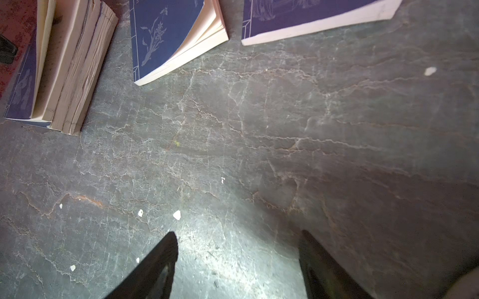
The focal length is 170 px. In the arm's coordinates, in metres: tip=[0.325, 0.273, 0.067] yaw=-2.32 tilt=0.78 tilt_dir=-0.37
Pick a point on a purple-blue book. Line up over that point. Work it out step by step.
Purple-blue book: pixel (275, 20)
Going straight down, the gripper lands at: (259, 226)
Gap right in the picture ≈ 0.025 m
Gap up in the picture ≈ 0.183 m
Picture right, in the arm's axes = (cos(yaw), sin(yaw)) = (cos(-2.32), sin(-2.32)) = (-0.681, -0.732)
Picture up, in the arm's axes = (-sin(yaw), cos(yaw)) = (0.732, -0.681)
Move = gap right × picture right + gap up × picture up = 0.025 × (-0.681, -0.732) + 0.183 × (0.732, -0.681) = (0.117, -0.143) m
Goal = tip + move = (0.325, 0.273) + (0.117, -0.143) = (0.442, 0.130) m
Distance to move = √(0.117² + (-0.143)²) = 0.185 m
Lined up already (within 0.02 m)? 0.185 ≥ 0.02, so no
